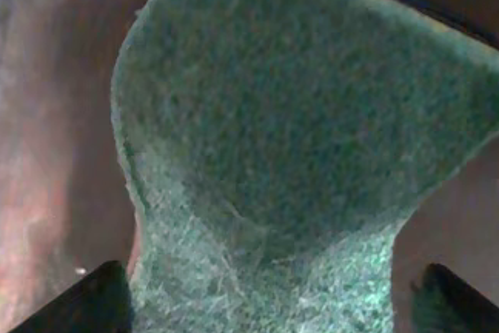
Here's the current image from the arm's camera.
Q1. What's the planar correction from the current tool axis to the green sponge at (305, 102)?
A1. It needs 1 cm to the right and 3 cm up.

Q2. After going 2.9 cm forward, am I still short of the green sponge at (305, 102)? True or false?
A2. false

